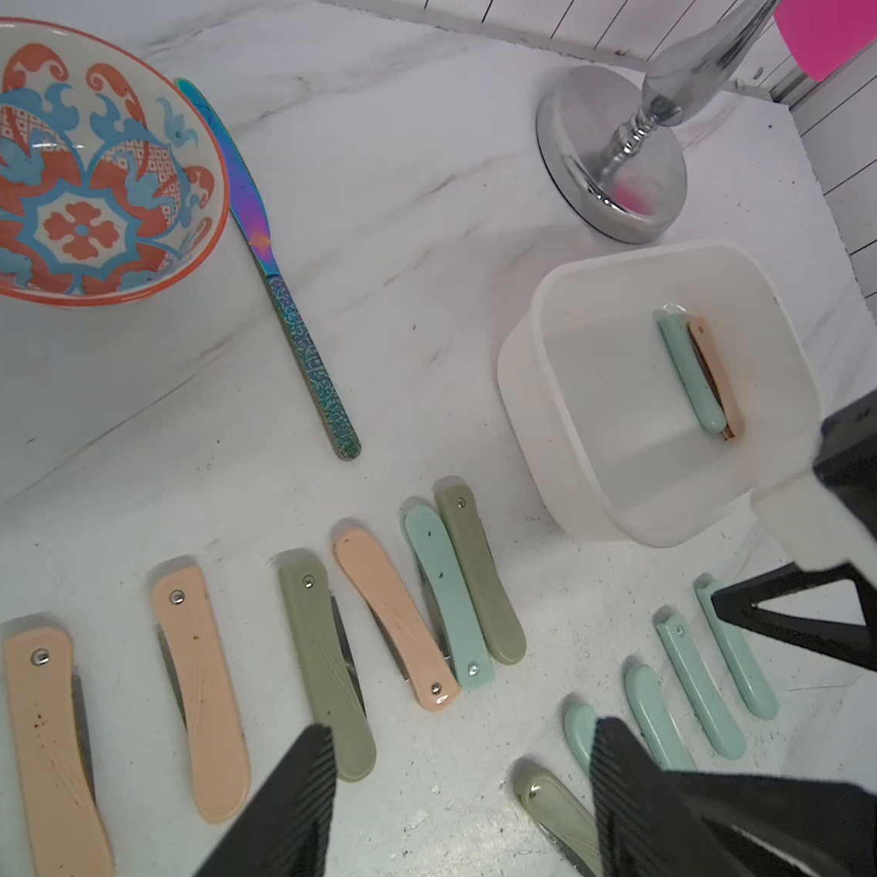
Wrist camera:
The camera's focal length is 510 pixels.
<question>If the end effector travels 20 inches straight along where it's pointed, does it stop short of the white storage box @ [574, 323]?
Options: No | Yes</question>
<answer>No</answer>
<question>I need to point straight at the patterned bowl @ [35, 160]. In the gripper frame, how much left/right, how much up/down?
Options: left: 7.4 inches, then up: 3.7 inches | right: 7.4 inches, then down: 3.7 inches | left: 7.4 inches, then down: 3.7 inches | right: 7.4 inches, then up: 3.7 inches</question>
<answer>left: 7.4 inches, then up: 3.7 inches</answer>
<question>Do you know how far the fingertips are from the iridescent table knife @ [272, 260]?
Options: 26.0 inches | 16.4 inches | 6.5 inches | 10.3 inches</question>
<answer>10.3 inches</answer>
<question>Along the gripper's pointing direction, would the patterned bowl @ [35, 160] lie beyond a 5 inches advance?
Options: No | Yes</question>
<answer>Yes</answer>
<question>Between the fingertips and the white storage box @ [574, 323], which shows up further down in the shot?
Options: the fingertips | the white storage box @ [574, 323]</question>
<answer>the fingertips</answer>
